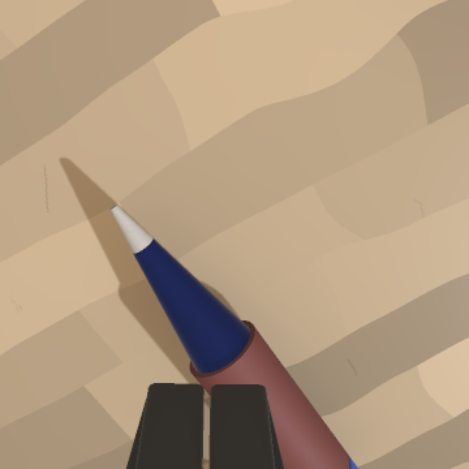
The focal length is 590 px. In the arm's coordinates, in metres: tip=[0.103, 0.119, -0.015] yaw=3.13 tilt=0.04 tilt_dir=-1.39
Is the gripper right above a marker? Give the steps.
Marker: pixel (232, 353)
Going straight down, the gripper lands at: (211, 266)
Offset right in the image: about 0.005 m
Offset up in the image: about -0.013 m
Image right, in the arm's axes = (cos(yaw), sin(yaw)) = (cos(3.13), sin(3.13)) = (-1.000, 0.012)
Image up, in the arm's axes = (-sin(yaw), cos(yaw)) = (-0.012, -1.000)
Move = offset right * image right + offset up * image up = 0.005 * (-1.000, 0.012) + (-0.013) * (-0.012, -1.000) = (-0.005, 0.013) m
New position = tip + move = (0.103, 0.119) + (-0.005, 0.013) = (0.098, 0.132) m
Distance to move = sqrt((-0.005)^2 + 0.013^2) = 0.014 m
Lined up (within 0.02 m)? 0.014 < 0.02, so yes
